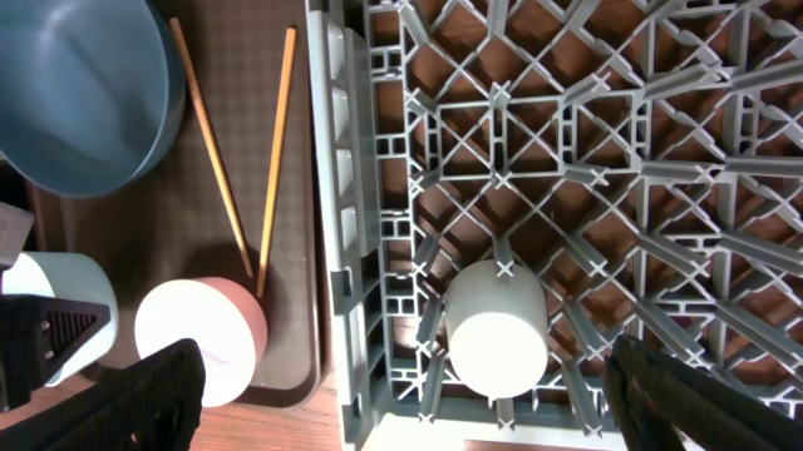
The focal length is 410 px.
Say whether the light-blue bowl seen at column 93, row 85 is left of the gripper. Yes
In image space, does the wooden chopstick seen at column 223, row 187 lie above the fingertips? Yes
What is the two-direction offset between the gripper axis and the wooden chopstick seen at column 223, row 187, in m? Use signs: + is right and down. [-0.162, 0.054]
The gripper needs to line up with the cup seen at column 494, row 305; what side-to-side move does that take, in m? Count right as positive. 0.058
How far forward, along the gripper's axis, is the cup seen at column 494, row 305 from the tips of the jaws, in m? 0.134
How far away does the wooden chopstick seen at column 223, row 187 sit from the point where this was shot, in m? 0.374
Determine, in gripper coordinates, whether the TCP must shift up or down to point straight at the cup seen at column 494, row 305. down
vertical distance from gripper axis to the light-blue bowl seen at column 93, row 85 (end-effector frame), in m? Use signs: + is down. -0.031
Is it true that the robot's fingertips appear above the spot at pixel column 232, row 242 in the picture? No
